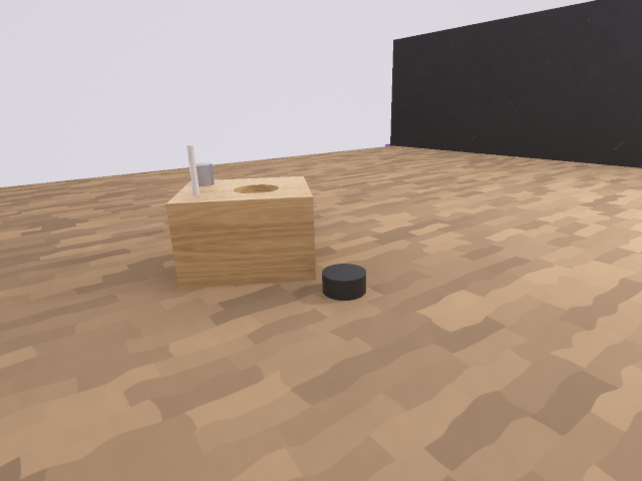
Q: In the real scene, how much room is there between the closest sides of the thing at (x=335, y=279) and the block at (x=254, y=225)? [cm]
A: 1.7
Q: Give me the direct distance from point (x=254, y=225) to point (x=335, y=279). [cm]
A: 8.6
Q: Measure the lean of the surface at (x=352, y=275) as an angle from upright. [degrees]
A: 89
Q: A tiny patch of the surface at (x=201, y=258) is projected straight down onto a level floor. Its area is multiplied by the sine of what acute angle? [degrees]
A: 0
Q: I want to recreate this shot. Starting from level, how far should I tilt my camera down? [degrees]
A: 19
